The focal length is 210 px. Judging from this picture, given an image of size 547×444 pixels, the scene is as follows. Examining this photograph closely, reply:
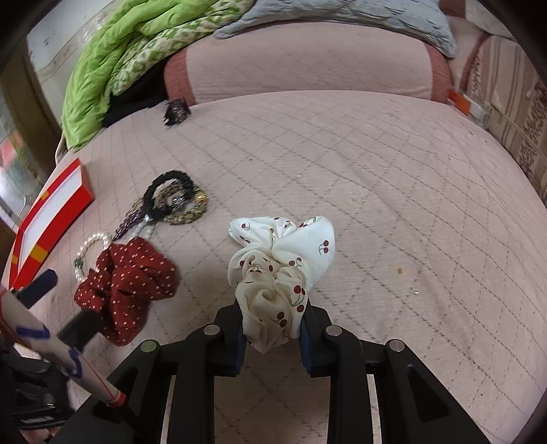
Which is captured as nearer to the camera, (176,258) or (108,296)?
(108,296)

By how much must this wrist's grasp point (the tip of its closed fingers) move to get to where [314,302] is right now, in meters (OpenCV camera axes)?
(0.028, 0.007, 0.003)

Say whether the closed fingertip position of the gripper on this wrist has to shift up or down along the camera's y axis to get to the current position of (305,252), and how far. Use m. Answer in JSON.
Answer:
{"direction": "up", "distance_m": 0.028}

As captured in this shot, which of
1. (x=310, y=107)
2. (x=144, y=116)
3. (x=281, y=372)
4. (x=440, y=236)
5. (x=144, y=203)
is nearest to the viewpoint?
(x=281, y=372)

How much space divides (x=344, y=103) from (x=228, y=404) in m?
0.43

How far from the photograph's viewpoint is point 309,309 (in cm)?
9.4

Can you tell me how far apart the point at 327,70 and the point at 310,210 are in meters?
0.42

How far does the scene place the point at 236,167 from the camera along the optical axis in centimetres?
22.6

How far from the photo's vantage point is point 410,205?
16.6 centimetres

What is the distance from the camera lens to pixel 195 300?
14.2cm

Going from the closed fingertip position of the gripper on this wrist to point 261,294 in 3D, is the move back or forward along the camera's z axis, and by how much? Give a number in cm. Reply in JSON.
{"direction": "back", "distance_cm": 3.6}

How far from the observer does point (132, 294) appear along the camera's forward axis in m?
0.12

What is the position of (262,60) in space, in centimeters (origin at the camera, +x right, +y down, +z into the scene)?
(-1.7, -40.4, 35.8)

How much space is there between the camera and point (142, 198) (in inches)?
8.63

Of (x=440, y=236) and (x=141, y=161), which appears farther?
(x=141, y=161)

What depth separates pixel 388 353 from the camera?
0.200 feet

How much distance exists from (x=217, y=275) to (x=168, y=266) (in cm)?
3.8

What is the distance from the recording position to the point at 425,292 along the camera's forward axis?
4.70 inches

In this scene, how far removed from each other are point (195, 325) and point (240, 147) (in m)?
0.21

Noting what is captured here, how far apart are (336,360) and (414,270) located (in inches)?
4.38

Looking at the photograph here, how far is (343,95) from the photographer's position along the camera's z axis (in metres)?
0.34

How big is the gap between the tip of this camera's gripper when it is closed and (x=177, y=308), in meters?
0.07

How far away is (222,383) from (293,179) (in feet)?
0.61

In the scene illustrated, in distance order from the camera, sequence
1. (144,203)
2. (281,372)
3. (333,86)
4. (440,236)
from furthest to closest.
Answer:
(333,86) > (144,203) > (440,236) > (281,372)

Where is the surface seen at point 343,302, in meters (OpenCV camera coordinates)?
(0.049, 0.044, 0.129)

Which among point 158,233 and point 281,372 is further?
point 158,233

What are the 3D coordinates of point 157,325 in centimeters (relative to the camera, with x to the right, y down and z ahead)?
(-8.5, 6.7, 13.1)
